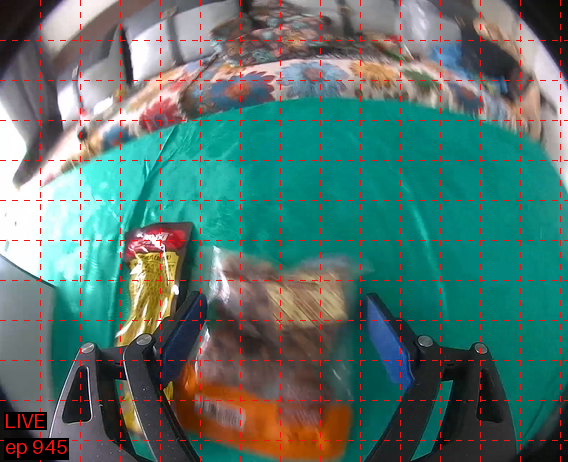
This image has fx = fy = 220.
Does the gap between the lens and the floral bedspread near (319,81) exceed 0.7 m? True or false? false
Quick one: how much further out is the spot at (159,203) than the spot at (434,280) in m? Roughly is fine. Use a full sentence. The spot at (159,203) is farther from the camera than the spot at (434,280) by 0.06 m.
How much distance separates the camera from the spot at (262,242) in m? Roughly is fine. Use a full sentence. The distance from the camera to the spot at (262,242) comes out to 0.14 m.
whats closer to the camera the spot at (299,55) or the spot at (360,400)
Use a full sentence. Looking at the spot at (299,55) and the spot at (360,400), the camera sits closer to the spot at (360,400).
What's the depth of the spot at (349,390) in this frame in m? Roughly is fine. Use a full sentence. Seen from the camera, the spot at (349,390) lies at a depth of 0.09 m.
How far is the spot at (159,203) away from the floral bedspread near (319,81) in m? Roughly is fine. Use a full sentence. Measured in 3D, the distance from the spot at (159,203) to the floral bedspread near (319,81) is 0.44 m.
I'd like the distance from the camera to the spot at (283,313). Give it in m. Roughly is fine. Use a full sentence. The depth at the spot at (283,313) is 0.10 m.
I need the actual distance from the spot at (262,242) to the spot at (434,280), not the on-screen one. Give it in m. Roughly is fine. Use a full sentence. The 3D distance between the spot at (262,242) and the spot at (434,280) comes to 0.12 m.
